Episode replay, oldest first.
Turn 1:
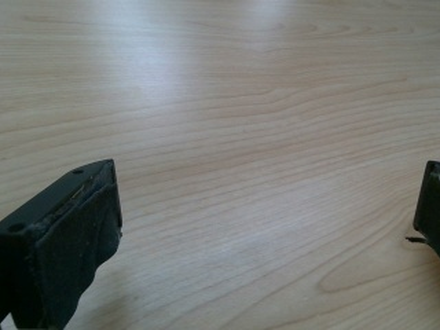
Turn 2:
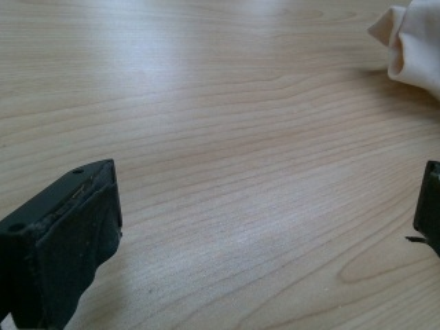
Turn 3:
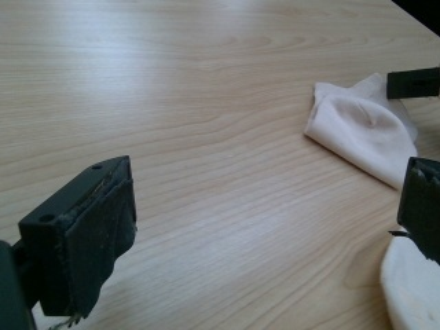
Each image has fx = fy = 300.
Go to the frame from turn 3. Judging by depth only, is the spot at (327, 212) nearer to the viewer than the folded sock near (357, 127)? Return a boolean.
true
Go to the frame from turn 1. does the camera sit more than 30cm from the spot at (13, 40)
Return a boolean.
false
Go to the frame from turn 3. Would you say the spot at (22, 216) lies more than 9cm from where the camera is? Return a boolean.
true
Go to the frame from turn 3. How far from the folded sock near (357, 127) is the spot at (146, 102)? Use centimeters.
roughly 16.2cm
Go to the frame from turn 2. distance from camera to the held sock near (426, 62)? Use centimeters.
20.3cm or so.
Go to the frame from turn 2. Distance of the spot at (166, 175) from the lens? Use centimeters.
Roughly 13.7cm.
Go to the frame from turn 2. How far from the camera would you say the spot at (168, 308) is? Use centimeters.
I'd say 10.3cm.
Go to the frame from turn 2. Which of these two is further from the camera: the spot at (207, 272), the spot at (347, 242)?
the spot at (347, 242)
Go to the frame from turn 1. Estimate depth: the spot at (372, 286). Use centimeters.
Maybe 13.4cm.
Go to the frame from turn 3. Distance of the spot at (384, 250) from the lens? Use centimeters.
Estimated at 17.5cm.
